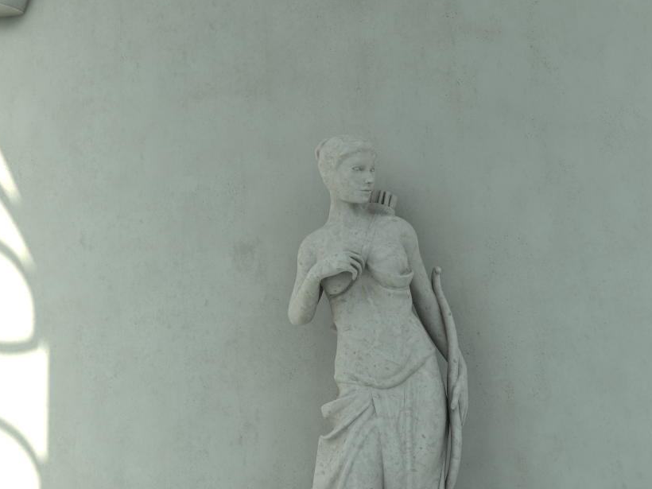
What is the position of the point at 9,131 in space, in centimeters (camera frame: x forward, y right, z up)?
(422, -192, 69)

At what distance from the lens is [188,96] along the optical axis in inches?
164

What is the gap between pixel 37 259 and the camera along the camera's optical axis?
161 inches

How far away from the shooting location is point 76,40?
4266 mm

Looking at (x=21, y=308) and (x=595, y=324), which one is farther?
(x=21, y=308)

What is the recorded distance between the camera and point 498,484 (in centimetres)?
374

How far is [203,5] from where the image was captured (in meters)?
4.23

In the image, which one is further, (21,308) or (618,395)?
(21,308)

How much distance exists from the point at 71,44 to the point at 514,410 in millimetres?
3354

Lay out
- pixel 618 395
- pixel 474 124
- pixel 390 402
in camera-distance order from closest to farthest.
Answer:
1. pixel 390 402
2. pixel 618 395
3. pixel 474 124

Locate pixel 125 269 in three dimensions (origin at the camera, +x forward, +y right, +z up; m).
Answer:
(4.05, -1.16, -0.15)

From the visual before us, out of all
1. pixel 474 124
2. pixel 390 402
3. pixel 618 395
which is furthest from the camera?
pixel 474 124

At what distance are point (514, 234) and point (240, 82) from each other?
1807 mm

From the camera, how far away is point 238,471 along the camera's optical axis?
385 centimetres

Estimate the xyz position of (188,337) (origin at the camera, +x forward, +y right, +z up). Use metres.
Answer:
(3.97, -0.78, -0.52)

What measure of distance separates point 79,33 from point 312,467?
9.56 feet

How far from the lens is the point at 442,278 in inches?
154

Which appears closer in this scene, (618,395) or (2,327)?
(618,395)

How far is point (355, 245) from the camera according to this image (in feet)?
11.3

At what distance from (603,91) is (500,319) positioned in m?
1.41

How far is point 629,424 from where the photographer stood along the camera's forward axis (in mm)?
3727

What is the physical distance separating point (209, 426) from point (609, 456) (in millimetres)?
2115

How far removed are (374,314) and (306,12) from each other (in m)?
1.94
